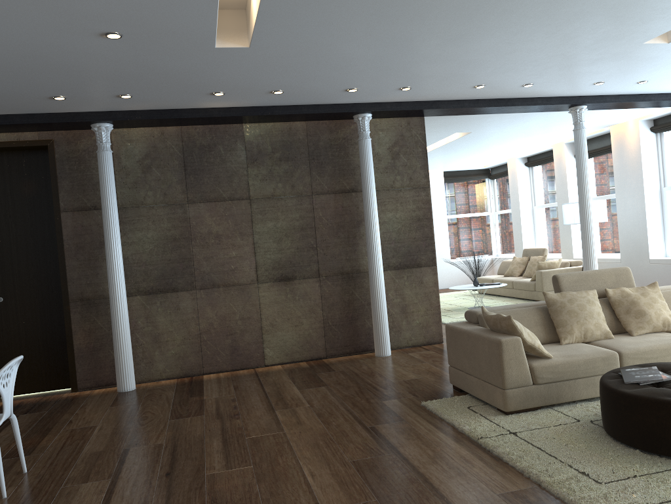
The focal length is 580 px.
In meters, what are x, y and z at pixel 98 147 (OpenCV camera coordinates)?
(-2.56, -1.12, 6.28)

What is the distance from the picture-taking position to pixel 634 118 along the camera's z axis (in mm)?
9488

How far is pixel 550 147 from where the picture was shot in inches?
479

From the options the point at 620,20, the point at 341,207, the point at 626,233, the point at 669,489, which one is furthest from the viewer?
the point at 626,233

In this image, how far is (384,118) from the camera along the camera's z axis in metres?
7.28

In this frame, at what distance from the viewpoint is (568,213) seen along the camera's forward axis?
9779 millimetres

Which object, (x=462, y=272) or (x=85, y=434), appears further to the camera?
(x=462, y=272)

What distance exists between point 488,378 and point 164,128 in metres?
4.53

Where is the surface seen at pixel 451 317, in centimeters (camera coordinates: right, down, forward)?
(190, 107, 947)

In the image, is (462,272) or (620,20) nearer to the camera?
(620,20)

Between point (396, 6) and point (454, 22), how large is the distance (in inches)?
25.4

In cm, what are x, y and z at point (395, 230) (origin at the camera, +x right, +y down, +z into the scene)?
(75, -27, 731)

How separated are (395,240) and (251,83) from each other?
274 cm

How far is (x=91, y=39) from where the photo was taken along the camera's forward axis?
4143 mm

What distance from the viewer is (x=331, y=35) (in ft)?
14.7

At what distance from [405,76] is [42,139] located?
399 centimetres

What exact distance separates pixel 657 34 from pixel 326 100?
10.7 feet

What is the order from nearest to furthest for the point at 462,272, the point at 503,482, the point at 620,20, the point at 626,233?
the point at 503,482
the point at 620,20
the point at 626,233
the point at 462,272

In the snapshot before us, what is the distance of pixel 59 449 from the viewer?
447cm

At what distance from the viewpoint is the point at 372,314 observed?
7.00m

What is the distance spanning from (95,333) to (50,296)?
0.70 m

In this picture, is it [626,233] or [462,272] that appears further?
[462,272]

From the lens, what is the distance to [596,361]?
4.44 metres
